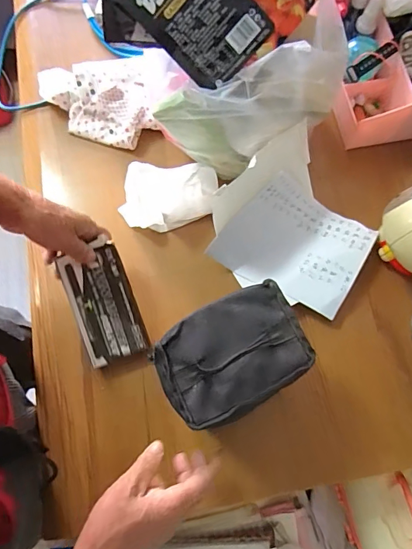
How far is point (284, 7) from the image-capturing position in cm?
48.2

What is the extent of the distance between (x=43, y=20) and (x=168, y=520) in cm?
79.2

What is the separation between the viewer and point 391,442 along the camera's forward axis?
519 mm

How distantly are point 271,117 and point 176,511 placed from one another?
443 mm

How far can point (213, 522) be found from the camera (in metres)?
0.619

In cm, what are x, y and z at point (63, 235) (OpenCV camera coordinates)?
(-15.4, -4.2, 46.2)

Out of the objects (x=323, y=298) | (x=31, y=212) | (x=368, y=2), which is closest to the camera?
(x=31, y=212)

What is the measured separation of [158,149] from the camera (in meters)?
0.662

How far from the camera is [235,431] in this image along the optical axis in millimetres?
528

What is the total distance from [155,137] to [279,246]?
264 millimetres

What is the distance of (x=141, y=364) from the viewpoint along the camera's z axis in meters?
0.551

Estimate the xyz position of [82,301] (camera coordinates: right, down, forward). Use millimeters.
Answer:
(-153, 35, 523)

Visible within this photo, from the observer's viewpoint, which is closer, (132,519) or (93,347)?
(132,519)

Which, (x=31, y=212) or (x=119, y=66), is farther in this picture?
(x=119, y=66)

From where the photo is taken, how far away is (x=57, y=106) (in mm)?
658

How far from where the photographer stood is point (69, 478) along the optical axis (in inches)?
19.86

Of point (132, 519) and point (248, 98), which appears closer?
point (132, 519)

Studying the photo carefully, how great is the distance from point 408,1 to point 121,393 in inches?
25.97

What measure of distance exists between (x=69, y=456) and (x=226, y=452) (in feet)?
0.641

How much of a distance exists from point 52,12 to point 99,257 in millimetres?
500

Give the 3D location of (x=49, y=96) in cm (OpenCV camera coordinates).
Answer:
(-24.0, -27.4, 66.0)

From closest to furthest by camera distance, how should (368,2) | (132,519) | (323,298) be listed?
(132,519)
(323,298)
(368,2)

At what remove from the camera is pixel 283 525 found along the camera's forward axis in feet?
2.079
